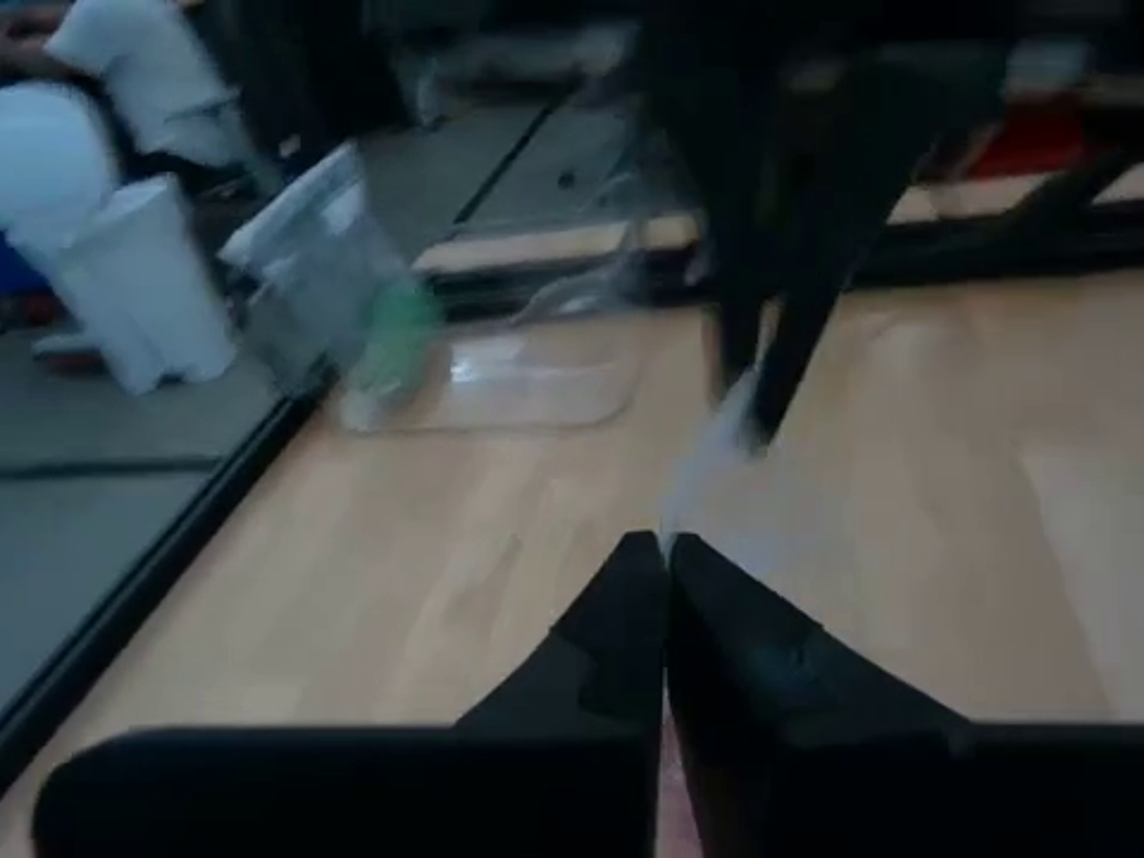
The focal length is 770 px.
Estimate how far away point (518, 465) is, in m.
0.48
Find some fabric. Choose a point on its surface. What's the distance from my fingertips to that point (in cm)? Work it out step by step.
Where the fingertips would meet: at (663, 570), depth ≈ 11.0 cm
Fabric: at (122, 39), depth ≈ 224.5 cm
Ahead = object depth − fingertip depth = 224.5 − 11.0 = 213.5 cm
Right of the fingertips ≈ -138.9 cm
Down from the fingertips ≈ -118.6 cm
Straight-line distance = √(ahead² + right² + down²) = √(213.5² + (-138.9)² + (-118.6)²) = 281.0 cm
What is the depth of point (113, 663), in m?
0.41
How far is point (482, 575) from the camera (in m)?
0.41
